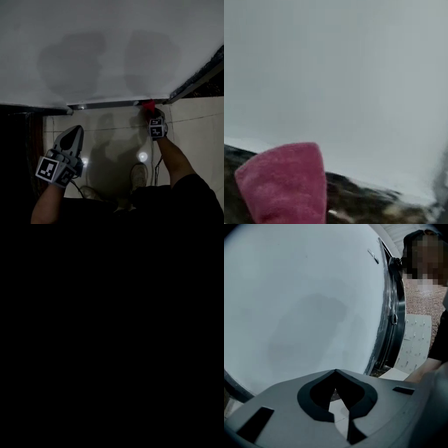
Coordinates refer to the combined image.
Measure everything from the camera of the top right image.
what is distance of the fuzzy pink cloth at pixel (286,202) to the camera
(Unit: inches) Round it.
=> Its depth is about 3 inches.
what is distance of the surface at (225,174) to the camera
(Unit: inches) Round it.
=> Its depth is about 4 inches.
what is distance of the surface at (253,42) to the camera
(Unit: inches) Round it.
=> Its depth is about 5 inches.
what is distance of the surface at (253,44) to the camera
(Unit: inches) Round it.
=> Its depth is about 5 inches.
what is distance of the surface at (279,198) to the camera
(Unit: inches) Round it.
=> Its depth is about 3 inches.
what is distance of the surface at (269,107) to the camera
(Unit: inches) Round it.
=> Its depth is about 5 inches.
